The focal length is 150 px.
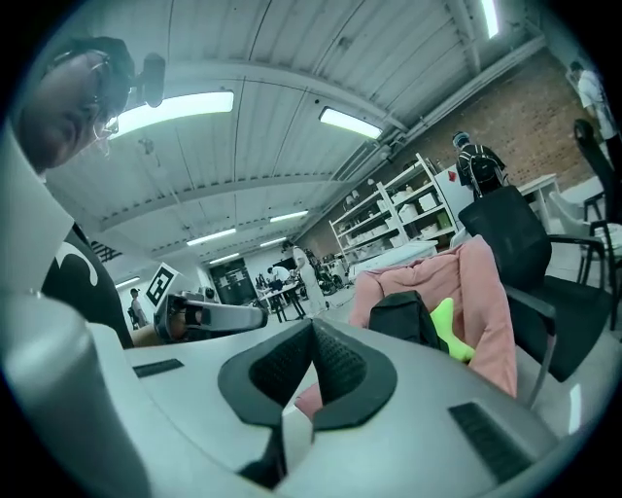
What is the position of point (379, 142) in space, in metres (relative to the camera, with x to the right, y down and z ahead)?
(1.444, -2.286, 2.589)

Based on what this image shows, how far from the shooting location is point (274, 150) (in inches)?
85.51

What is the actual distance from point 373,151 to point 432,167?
4.191ft

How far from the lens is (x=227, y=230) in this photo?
11.757 feet

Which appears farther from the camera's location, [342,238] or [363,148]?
[342,238]

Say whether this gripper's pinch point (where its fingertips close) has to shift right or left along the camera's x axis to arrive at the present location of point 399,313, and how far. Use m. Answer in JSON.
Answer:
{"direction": "right", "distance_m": 0.275}

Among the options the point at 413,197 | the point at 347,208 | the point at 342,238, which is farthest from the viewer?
the point at 342,238

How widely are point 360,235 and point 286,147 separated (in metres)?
2.821

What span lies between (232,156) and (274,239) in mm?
3295

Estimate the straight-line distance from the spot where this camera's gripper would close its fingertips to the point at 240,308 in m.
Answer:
0.096

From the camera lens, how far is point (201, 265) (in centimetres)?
433.9

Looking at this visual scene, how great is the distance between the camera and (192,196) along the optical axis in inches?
82.17

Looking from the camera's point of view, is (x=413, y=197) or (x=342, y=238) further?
(x=342, y=238)

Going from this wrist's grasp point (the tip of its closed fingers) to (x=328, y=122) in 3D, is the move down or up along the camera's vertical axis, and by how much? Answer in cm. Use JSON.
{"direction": "up", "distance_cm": 169.7}

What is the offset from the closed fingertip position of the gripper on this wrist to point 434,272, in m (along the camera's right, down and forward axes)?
(0.524, 0.049, 0.402)

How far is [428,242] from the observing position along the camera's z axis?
1.158m

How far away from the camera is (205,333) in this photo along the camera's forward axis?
0.142 meters

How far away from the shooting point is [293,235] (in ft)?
17.105

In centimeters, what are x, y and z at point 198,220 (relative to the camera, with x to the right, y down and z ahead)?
(-276.8, -68.9, 301.3)

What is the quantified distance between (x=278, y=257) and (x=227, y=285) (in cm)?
203.2

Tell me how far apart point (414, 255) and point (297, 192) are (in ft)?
11.442

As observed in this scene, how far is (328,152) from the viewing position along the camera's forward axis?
2.732 metres

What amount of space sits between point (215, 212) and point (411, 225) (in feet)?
14.944

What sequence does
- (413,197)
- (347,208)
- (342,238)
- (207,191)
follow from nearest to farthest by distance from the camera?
(207,191) < (413,197) < (347,208) < (342,238)

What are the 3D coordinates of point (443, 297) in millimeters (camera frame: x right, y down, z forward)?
(532, 197, 460)

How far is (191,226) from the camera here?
10.034 feet

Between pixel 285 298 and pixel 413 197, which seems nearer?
pixel 413 197
